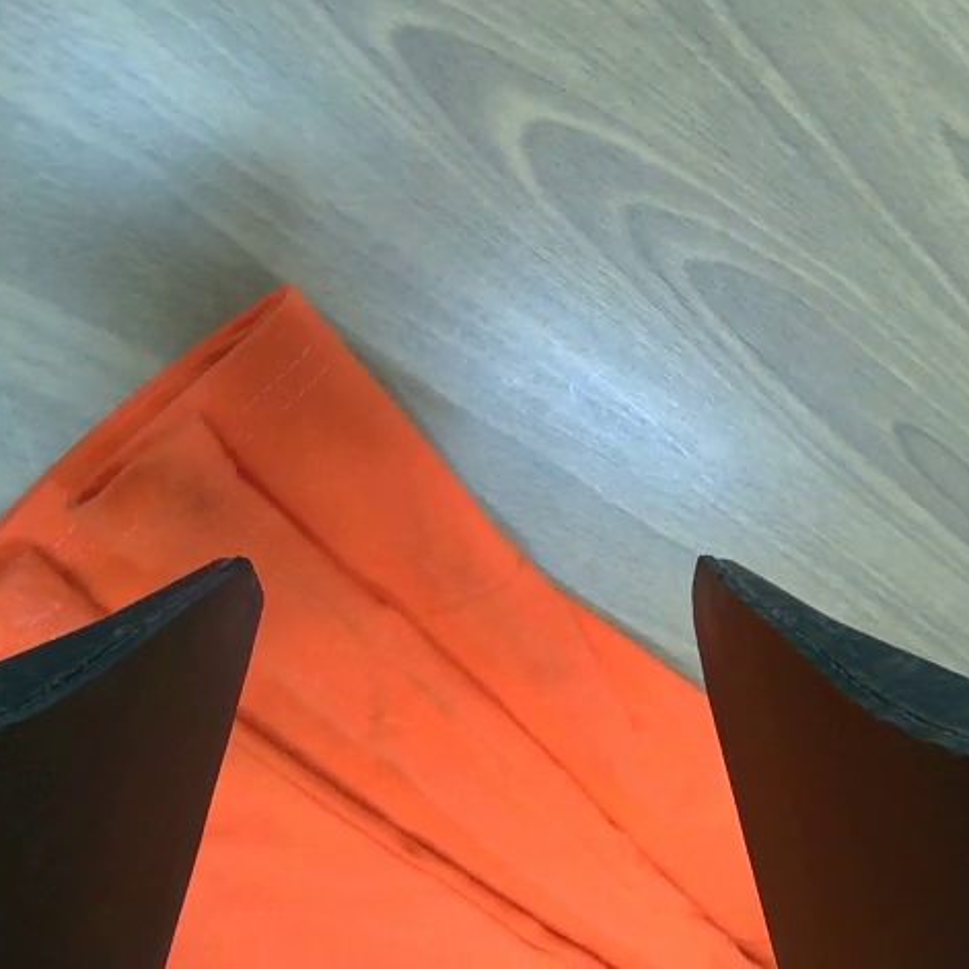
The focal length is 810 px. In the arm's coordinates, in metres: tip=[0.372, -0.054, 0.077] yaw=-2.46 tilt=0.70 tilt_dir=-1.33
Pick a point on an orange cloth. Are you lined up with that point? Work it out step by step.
Orange cloth: pixel (470, 778)
Spot straight below the gripper: (399, 489)
Gap right in the image ≈ 0.019 m
Gap up in the image ≈ -0.094 m
Image right, in the arm's axes = (cos(yaw), sin(yaw)) = (cos(-2.46), sin(-2.46)) = (-0.777, -0.630)
Image up, in the arm's axes = (-sin(yaw), cos(yaw)) = (0.630, -0.777)
Move = gap right × image right + gap up × image up = 0.019 × (-0.777, -0.630) + (-0.094) × (0.630, -0.777) = (-0.074, 0.061) m
Target = tip + move = (0.372, -0.054) + (-0.074, 0.061) = (0.298, 0.007) m
Distance to move = √((-0.074)² + 0.061²) = 0.096 m
Lined up (within 0.02 m)? 0.096 ≥ 0.02, so no
